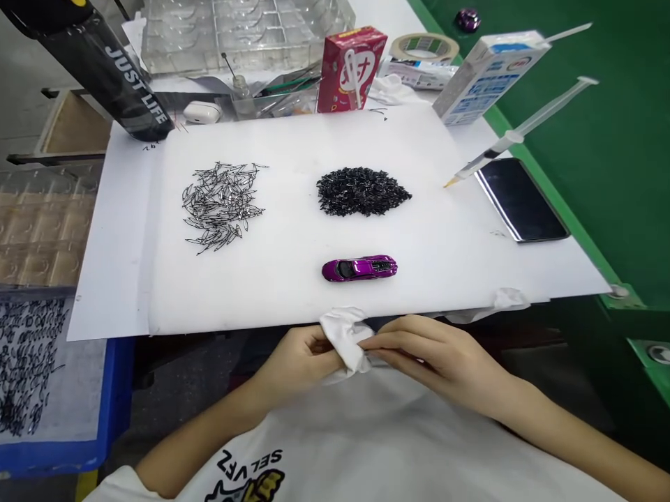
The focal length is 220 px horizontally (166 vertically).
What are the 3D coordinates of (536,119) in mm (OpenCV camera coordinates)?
(166, -150, 234)

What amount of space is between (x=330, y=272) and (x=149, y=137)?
398 millimetres

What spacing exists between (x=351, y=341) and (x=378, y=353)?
0.024m

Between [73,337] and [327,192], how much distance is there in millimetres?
381

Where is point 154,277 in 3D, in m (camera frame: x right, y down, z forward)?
(-0.204, 0.041, 0.211)

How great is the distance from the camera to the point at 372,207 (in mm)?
282

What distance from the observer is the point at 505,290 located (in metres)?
0.267

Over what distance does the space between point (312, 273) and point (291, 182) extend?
16.1 centimetres

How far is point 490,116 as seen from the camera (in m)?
0.420

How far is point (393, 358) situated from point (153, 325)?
23.8cm

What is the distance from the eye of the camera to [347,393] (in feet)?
0.874

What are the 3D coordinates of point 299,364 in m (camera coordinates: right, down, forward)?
(-0.033, 0.137, 0.197)

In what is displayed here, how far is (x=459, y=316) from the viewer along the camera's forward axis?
1.030 feet

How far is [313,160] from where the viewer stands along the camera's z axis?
305 mm

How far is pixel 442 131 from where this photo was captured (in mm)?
356

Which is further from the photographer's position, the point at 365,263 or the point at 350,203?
the point at 350,203

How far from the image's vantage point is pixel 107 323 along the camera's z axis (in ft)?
0.665

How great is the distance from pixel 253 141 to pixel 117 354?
48.4 centimetres

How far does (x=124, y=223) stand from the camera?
24.2cm

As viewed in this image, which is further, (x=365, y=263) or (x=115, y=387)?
(x=115, y=387)
